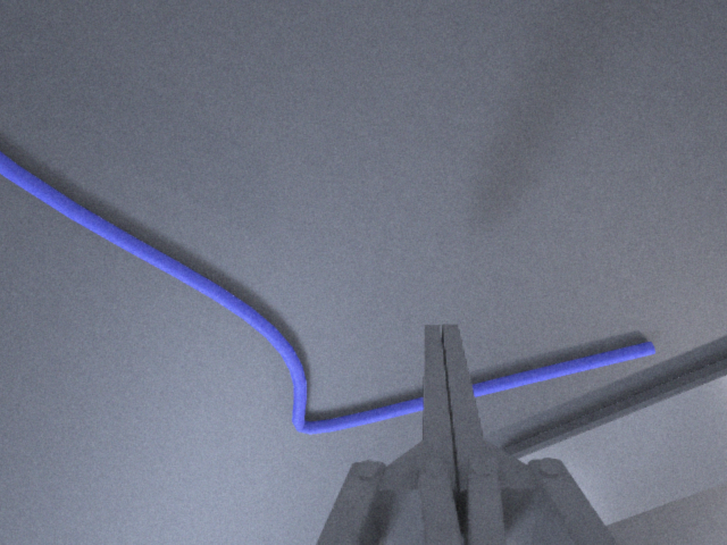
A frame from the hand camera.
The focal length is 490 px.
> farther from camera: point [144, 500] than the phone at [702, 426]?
Yep.
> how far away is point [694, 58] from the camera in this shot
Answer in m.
Around 0.149 meters.
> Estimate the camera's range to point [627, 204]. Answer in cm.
Around 17.3 centimeters.
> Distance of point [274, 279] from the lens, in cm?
Around 19.2 centimeters.
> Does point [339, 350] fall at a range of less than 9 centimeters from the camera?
Nope.
